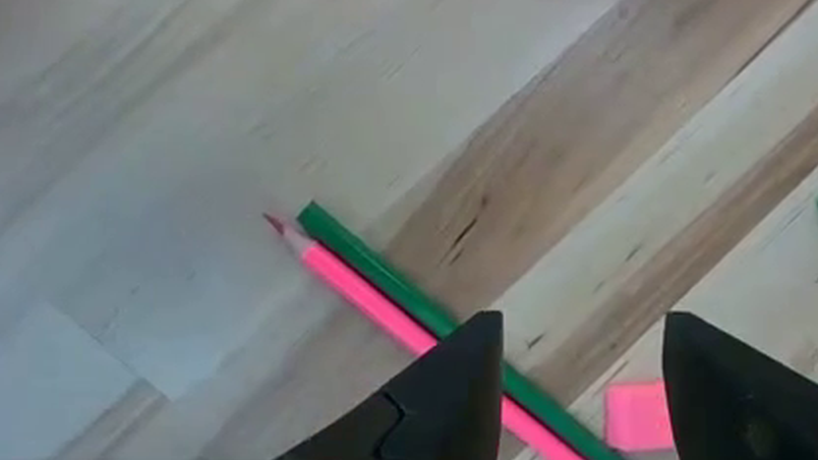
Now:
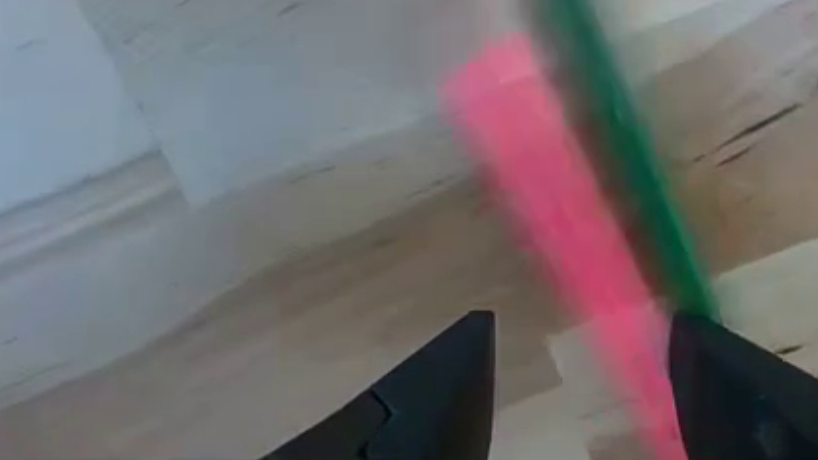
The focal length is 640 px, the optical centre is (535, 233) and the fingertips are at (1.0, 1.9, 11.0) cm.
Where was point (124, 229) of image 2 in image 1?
[133, 435]
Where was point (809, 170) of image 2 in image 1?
[498, 247]
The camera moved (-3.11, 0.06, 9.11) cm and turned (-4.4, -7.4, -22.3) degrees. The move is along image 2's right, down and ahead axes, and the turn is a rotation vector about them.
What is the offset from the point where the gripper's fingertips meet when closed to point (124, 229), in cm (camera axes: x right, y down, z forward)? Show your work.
In image 1: (133, 435)
Lens distortion: small
With the camera's turn undone = (133, 435) rotated by (4.4, 7.4, 22.3) degrees = (210, 233)
Shift in x = 210 − 124 = 86 px
Pixels from centre = 210 − 535 = -325 px
Depth = (focal length × move right − pixels from centre × move ahead) ÷ shift = (640 × (-3.11) − (-325) × 9.11) ÷ 86 = (-1990.4 − (-2960.75)) ÷ 86 = 970.35 ÷ 86 = 11.3 cm
Right of the camera = (x − centre x) × depth ÷ focal length = (124 − 535) × 11.3 ÷ 640 = -7.3 cm
Down from the camera = (y − centre y) × depth ÷ focal length = (229 − 233) × 11.3 ÷ 640 = -0.1 cm
Offset = (right, down, depth) − fingertips = (-7.3, -0.1, 11.3) − (1.0, 1.9, 11.0) = (-8.3, -2.0, 0.3) cm
Between the fingers? no
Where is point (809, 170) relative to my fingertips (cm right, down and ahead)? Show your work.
In image 1: (498, 247)
Lens distortion: small
With the camera's turn undone = (498, 247) rotated by (4.4, 7.4, 22.3) degrees = (586, 200)
Shift in x = 586 − 809 = -223 px
Pixels from centre = 586 − 535 = 51 px
Depth = (focal length × move right − pixels from centre × move ahead) ÷ shift = (640 × (-3.11) − 51 × 9.11) ÷ (-223) = (-1990.4 − 464.61) ÷ (-223) = -2455.01 ÷ (-223) = 11.0 cm
Right of the camera = (x − centre x) × depth ÷ focal length = (809 − 535) × 11.0 ÷ 640 = 4.7 cm
Down from the camera = (y − centre y) × depth ÷ focal length = (170 − 233) × 11.0 ÷ 640 = -1.1 cm
Offset = (right, down, depth) − fingertips = (4.7, -1.1, 11.0) − (1.0, 1.9, 11.0) = (3.7, -3.0, 0.0) cm
Between the fingers? no
